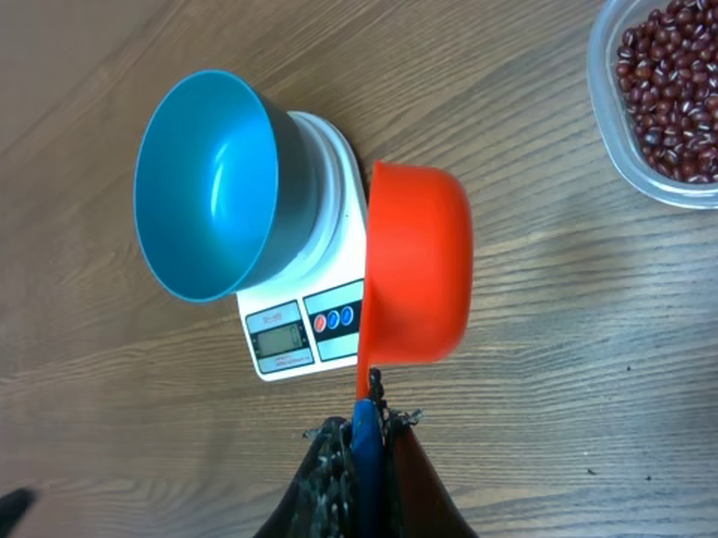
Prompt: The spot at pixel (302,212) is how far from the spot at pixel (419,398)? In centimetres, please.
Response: Approximately 16.1 cm

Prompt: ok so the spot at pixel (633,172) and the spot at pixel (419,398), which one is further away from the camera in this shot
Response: The spot at pixel (419,398)

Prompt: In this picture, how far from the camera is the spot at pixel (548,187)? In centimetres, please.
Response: Approximately 30.7 cm

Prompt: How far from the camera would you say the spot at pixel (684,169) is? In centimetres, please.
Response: Approximately 21.7 cm

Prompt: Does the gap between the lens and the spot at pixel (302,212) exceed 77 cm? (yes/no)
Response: No

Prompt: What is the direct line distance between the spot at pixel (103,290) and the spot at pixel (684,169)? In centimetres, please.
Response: Approximately 64.2 cm

